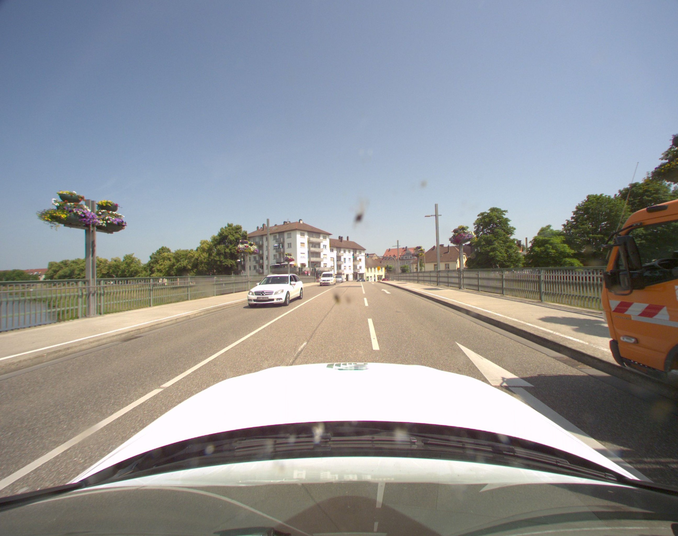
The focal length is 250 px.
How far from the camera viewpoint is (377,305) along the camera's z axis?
10.5 metres

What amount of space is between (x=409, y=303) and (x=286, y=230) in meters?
64.8

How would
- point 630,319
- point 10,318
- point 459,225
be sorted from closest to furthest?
point 630,319 → point 10,318 → point 459,225

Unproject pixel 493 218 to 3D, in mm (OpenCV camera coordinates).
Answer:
(25136, -7991, 42410)

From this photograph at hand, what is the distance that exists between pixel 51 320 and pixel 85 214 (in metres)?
3.31

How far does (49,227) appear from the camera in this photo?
770 centimetres

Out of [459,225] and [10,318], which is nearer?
[10,318]

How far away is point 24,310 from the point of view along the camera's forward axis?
22.9ft

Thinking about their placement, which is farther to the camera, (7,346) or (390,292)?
(390,292)

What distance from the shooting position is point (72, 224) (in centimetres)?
812

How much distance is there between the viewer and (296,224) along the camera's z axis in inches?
2936

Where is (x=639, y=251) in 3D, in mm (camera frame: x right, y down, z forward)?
(3170, -162, 2723)

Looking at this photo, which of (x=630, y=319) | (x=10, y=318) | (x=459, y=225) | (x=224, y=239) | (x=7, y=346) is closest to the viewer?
(x=630, y=319)

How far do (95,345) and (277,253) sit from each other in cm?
7050

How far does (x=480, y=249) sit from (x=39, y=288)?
47.4 metres

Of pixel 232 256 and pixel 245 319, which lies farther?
pixel 232 256

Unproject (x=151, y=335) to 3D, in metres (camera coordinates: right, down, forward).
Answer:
(-5.08, 1.78, 6.69)

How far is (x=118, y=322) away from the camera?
7902 millimetres

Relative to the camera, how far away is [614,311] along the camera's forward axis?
299 cm

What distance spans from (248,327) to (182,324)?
260 cm

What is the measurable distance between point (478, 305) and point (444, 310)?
124 centimetres

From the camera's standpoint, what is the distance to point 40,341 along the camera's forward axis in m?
5.74

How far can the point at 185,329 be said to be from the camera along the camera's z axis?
7191mm
